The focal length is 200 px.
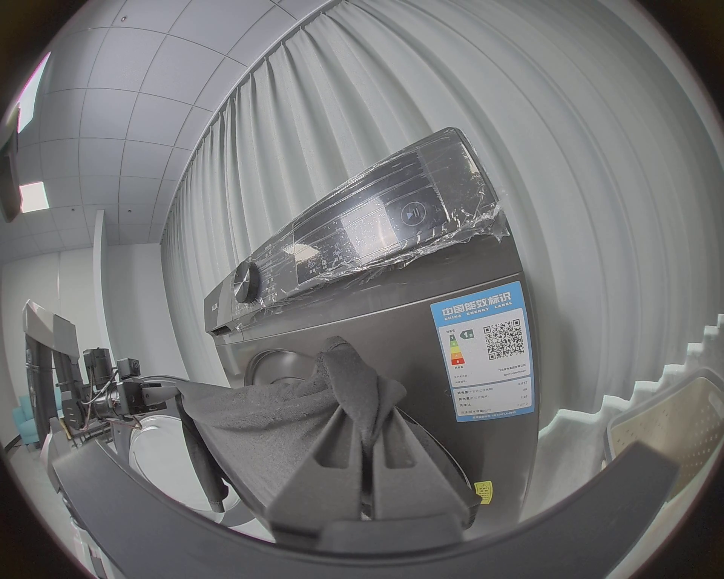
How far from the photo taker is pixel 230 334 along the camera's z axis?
0.338 metres

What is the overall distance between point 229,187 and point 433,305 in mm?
1582

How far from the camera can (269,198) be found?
966 millimetres

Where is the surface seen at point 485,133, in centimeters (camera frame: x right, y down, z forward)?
(41.7, -53.0, 49.0)

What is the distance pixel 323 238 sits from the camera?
0.183 meters

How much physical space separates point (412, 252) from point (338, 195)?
0.095m

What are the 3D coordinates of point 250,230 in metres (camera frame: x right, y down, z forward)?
(-0.668, -0.345, 1.044)

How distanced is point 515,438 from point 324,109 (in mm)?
1323

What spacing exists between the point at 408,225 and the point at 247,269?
0.721ft

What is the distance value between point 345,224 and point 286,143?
1123 mm

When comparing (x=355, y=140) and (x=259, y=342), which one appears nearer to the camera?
(x=259, y=342)

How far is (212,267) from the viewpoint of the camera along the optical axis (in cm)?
139.0

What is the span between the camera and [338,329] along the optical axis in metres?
0.190

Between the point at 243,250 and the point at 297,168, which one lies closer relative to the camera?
the point at 297,168

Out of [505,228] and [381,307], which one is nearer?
[505,228]

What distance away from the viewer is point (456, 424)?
0.144 metres

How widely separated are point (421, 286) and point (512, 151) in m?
0.768

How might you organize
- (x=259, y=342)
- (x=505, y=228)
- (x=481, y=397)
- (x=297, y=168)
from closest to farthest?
(x=505, y=228)
(x=481, y=397)
(x=259, y=342)
(x=297, y=168)

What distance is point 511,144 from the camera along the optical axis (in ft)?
1.600

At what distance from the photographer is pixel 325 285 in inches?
7.25

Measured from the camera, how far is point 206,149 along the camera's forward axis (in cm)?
147.9

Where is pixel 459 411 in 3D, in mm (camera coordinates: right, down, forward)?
(83, 106, 142)

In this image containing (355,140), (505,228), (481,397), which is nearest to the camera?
(505,228)
